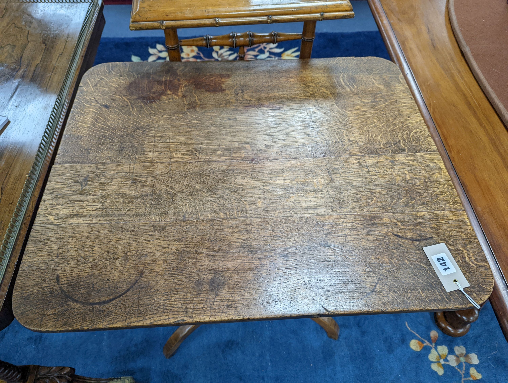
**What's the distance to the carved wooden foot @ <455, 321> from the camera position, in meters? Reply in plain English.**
Along the camera's viewing axis, the carved wooden foot @ <455, 321> is 1.043 meters out.

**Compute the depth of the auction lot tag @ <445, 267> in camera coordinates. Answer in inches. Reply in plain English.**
The auction lot tag @ <445, 267> sits 29.9 inches from the camera.

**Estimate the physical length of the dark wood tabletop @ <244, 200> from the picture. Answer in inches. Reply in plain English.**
The estimate for the length of the dark wood tabletop @ <244, 200> is 29.4 inches.

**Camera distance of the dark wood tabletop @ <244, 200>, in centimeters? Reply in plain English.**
The camera sees the dark wood tabletop @ <244, 200> at a depth of 82.8 centimeters.

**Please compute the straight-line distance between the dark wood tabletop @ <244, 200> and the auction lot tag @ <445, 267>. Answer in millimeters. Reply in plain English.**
The Euclidean distance from the dark wood tabletop @ <244, 200> to the auction lot tag @ <445, 267> measures 360 millimeters.

